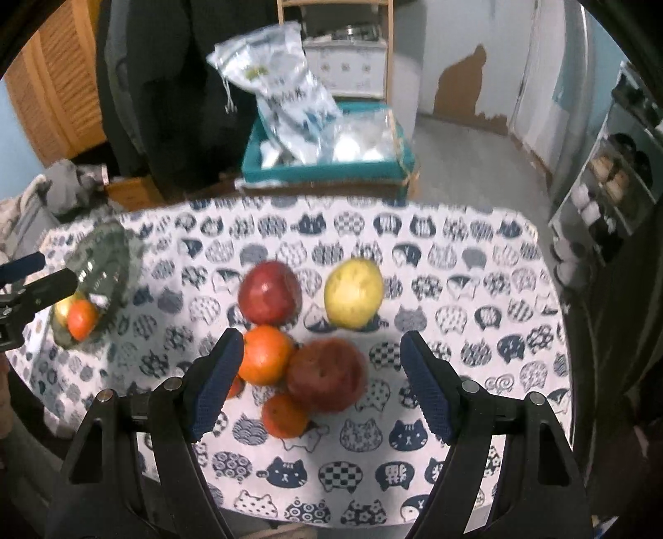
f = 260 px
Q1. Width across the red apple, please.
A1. 6.9 centimeters

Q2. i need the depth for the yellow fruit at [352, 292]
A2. 24.8 centimeters

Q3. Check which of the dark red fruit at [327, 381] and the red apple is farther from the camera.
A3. The red apple

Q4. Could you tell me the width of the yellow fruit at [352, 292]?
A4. 6.2 centimeters

